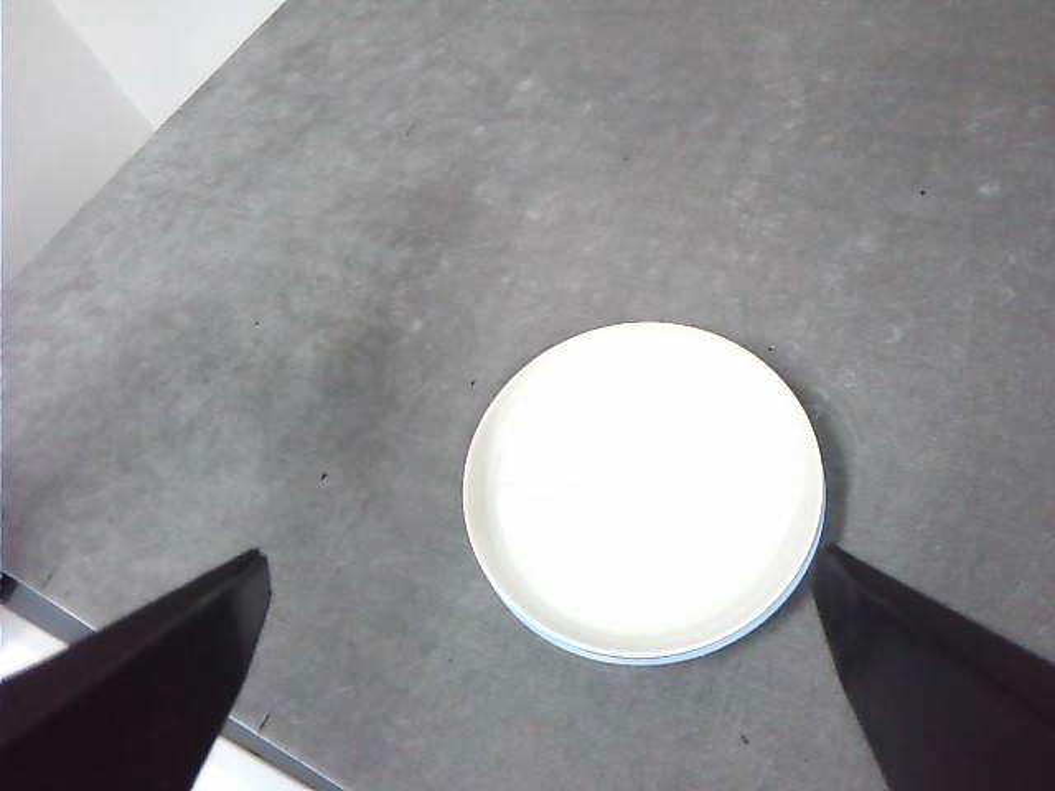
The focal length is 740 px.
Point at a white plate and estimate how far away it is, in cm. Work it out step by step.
Position in the image: (643, 490)
Opposite edges: (464, 493), (823, 493)
Apparent size = 823 − 464 = 359 px
Physical size ≈ 20.6 cm
Distance from the camera = focal length × physical size ÷ apparent size = 740 × 20.6 ÷ 359 = 42.5 cm
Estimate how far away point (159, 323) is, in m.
0.65
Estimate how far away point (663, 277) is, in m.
0.54
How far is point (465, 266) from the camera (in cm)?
59.3
